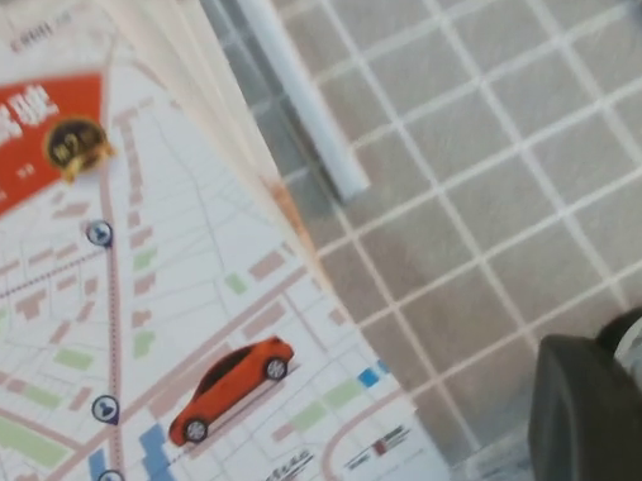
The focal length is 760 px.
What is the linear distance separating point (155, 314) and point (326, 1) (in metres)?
0.181

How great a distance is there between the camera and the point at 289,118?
0.372 m

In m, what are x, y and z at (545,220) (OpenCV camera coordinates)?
(0.107, -0.009, 0.367)

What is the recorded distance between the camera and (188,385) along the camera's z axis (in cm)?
31.0

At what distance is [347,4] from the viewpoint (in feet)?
1.268

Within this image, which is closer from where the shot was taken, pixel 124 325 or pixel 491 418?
pixel 124 325

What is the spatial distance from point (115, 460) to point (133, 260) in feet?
0.261

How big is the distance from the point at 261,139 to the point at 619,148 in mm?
175

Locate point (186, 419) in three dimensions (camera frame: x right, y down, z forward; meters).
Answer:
(-0.053, 0.072, 0.308)

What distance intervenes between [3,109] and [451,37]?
21.3 centimetres

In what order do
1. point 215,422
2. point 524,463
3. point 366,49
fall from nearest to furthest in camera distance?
point 215,422, point 524,463, point 366,49

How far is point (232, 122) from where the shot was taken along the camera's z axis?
1.193 feet

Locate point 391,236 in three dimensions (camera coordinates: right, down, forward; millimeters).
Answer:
(34, -2, 362)

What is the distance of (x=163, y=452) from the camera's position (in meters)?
0.305

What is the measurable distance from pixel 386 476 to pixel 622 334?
0.394 ft

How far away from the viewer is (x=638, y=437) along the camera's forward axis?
8.3cm

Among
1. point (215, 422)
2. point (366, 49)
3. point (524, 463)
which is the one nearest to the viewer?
point (215, 422)

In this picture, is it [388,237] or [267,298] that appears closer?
[267,298]

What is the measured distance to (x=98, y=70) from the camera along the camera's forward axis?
0.334 metres

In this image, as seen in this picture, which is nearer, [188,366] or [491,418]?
[188,366]

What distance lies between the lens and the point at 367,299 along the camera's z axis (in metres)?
0.356

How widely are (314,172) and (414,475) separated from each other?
0.145m

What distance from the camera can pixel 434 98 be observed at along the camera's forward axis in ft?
1.238
